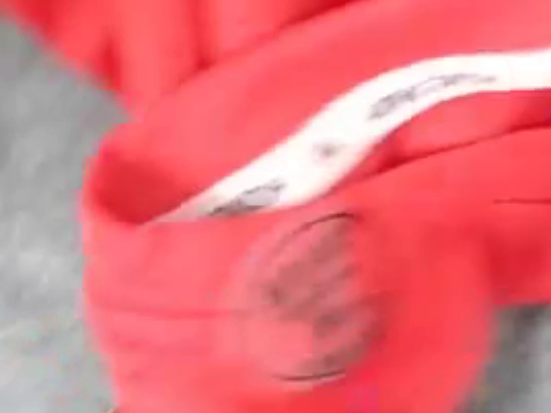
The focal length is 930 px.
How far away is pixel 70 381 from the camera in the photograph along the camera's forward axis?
209mm

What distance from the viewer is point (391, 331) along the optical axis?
191 mm

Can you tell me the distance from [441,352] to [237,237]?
48 mm

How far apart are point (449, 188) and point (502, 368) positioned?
0.045m

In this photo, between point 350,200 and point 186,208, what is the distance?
33mm

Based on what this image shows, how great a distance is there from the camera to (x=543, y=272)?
7.31 inches

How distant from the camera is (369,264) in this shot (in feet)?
0.617

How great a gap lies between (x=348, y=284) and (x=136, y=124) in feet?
0.173

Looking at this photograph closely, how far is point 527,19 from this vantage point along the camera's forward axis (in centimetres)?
16.5

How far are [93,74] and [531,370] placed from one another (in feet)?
0.356

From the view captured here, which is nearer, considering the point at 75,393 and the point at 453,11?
the point at 453,11

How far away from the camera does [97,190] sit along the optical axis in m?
0.181

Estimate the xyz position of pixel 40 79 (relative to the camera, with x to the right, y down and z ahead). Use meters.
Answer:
(-0.044, -0.023, 0.180)

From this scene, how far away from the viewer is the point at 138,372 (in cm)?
20.2

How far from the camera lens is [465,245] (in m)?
0.185

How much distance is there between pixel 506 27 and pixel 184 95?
0.059m

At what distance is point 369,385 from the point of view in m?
0.195

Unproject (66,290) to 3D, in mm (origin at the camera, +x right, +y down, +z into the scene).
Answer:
(-44, 18, 198)

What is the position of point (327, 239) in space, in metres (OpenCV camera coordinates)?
(0.011, 0.007, 0.187)
